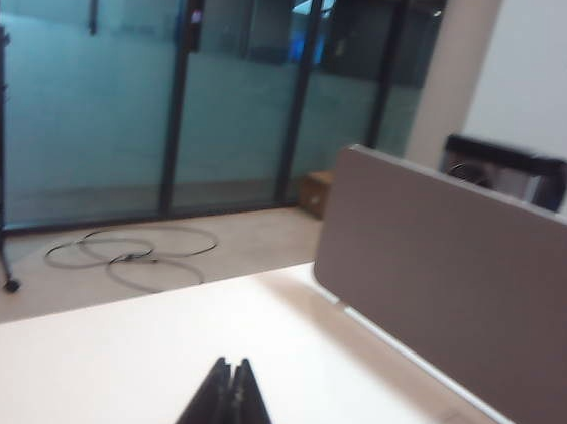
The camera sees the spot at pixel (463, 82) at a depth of 6.8 ft.
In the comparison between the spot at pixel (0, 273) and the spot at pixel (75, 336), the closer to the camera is the spot at pixel (75, 336).
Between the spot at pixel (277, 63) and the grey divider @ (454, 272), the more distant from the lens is the spot at pixel (277, 63).
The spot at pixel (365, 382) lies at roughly 2.6 ft from the camera.
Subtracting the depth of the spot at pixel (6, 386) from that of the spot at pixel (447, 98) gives 5.1 ft.
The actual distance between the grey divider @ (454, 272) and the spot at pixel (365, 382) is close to 0.8 ft.
